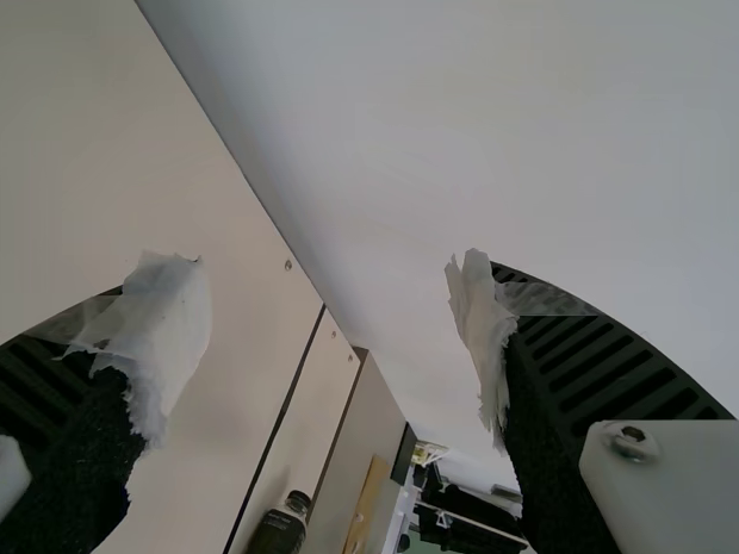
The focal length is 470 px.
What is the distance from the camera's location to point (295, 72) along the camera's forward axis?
406 mm

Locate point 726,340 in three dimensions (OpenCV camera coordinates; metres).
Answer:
(0.430, 0.076, 0.558)

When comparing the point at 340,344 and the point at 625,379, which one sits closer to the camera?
the point at 625,379

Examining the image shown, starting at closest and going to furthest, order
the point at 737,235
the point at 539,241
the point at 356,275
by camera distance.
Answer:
1. the point at 737,235
2. the point at 539,241
3. the point at 356,275

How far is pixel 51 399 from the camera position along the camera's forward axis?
7.8 cm

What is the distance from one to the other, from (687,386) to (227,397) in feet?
1.745

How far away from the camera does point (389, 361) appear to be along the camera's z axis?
1085 millimetres

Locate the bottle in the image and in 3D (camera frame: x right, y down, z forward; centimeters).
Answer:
(278, 535), at (-13.8, 39.0, 70.4)

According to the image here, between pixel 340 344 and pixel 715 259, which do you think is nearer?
pixel 715 259

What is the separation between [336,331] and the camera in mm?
830

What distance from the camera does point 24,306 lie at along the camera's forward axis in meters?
0.300

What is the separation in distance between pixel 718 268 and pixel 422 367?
2.180ft

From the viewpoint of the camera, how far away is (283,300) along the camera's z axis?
2.030 feet

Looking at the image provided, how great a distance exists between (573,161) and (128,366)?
406 mm

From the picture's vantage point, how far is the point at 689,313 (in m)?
0.548

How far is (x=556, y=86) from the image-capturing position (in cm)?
34.7

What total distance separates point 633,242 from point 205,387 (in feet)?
1.567

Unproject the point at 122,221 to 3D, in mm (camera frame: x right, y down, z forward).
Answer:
(-190, -43, 354)
